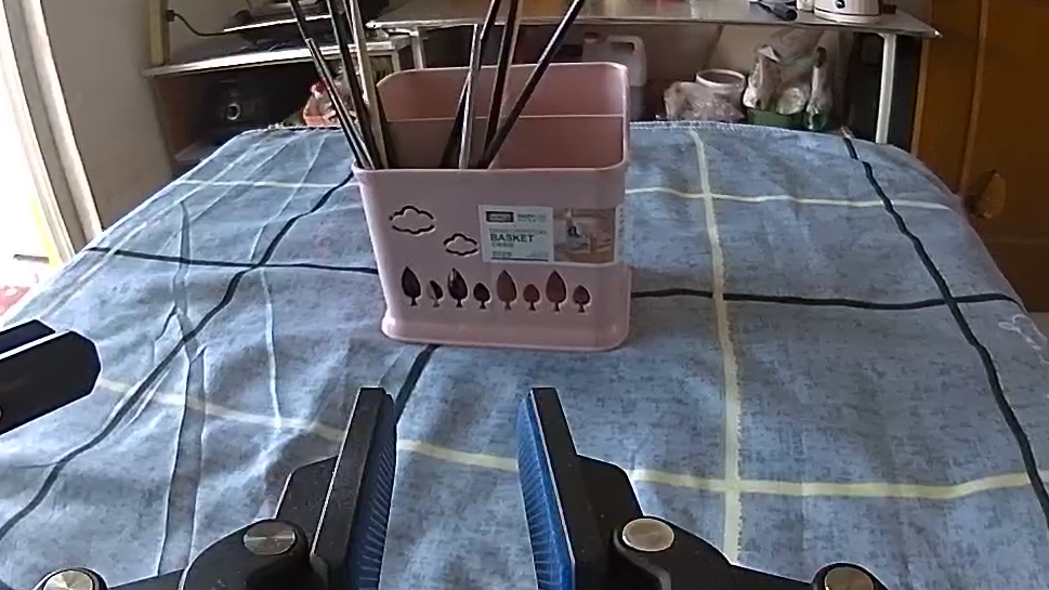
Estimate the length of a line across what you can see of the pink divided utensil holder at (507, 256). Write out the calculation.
True size: about 13.8 cm
Edge pixels: (365, 208), (623, 205)
Apparent size = sqrt((623 - 365)^2 + (208 - 205)^2) = 258 px
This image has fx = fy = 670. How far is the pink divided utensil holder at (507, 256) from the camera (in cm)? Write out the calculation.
Distance = focal length * true size / apparent size = 670 * 13.8 / 258 = 35.8 cm
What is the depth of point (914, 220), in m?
0.436
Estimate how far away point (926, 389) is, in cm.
28.1
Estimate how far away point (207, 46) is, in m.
1.621
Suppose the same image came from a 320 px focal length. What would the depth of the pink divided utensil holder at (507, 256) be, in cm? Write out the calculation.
Distance = focal length * true size / apparent size = 320 * 13.8 / 258 = 17.1 cm
